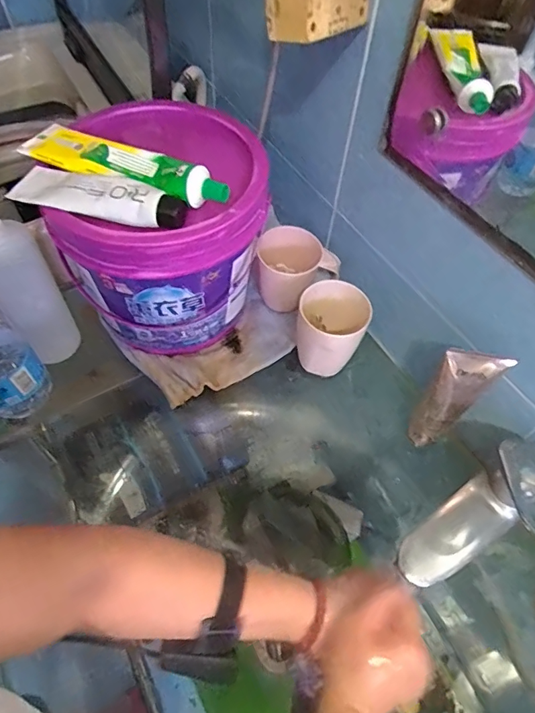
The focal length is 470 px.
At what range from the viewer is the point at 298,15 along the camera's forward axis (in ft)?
1.20

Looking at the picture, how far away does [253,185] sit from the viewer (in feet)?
1.49

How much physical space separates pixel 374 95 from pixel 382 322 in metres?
0.27

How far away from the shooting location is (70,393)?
1.877 ft

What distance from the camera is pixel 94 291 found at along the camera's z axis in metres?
0.51

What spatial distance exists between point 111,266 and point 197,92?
1.550 ft

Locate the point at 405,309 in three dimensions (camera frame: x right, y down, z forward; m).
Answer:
(0.171, -0.058, 0.580)

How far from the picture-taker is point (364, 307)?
54.2 centimetres

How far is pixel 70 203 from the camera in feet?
1.38

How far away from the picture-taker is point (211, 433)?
1.880 feet

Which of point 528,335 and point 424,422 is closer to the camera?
point 528,335

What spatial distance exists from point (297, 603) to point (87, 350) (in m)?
0.39

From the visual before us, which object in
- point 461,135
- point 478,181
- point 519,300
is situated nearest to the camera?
point 519,300

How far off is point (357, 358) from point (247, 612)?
0.31 metres

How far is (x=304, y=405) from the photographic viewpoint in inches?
22.89

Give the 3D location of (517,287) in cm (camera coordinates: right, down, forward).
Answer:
(20.8, -5.8, 39.0)

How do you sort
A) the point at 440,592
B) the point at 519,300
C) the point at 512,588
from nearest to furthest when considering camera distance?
1. the point at 519,300
2. the point at 512,588
3. the point at 440,592

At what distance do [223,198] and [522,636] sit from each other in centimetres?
50.0

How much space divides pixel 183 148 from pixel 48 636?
503 mm

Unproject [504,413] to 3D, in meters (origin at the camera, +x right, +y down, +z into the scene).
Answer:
(0.251, 0.061, 0.496)

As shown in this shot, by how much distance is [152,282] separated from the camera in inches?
17.58

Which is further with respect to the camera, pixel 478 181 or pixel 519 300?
pixel 478 181
